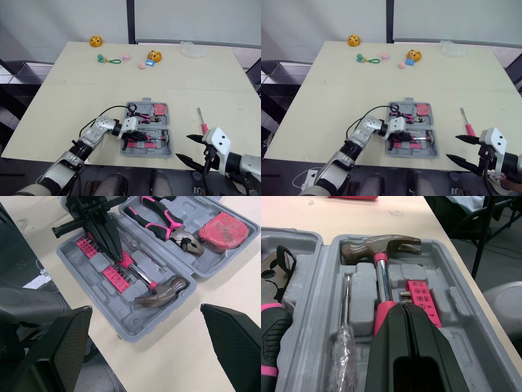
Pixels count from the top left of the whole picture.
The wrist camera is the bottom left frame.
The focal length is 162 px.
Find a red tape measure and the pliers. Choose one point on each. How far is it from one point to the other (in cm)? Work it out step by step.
Red tape measure: pixel (222, 231), depth ~ 22.9 cm
Pliers: pixel (175, 224), depth ~ 24.8 cm
Offset in the image plane ~ 6.5 cm
Depth offset = 24.8 - 22.9 = 1.9 cm
Distance = sqrt(offset in the image plane**2 + depth offset**2) = sqrt(6.5**2 + 1.9**2) = 6.8 cm
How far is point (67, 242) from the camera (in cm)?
26.3
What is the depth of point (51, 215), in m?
0.33
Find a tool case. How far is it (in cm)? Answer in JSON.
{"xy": [122, 327], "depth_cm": 20.6}
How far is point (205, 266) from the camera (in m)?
0.23
